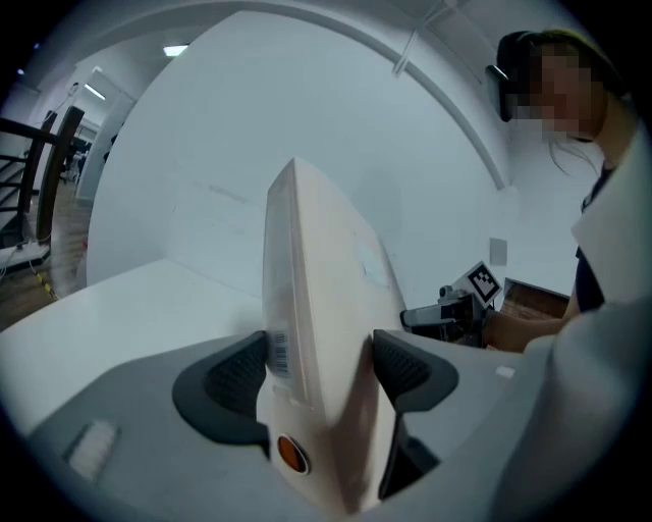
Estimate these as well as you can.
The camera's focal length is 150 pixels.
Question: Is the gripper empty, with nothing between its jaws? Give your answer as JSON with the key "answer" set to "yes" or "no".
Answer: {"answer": "no"}

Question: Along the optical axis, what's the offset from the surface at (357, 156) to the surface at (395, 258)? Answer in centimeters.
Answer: 11.1 cm

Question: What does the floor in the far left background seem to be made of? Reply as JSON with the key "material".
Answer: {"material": "wood or wood-look planks"}

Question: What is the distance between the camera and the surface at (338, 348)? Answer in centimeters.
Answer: 7.1 cm

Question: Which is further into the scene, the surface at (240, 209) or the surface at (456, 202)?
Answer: the surface at (456, 202)

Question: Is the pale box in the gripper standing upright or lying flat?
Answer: upright, tilted slightly

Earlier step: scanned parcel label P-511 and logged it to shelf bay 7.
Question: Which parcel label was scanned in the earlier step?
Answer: P-511

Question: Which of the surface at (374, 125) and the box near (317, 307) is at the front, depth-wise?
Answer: the box near (317, 307)

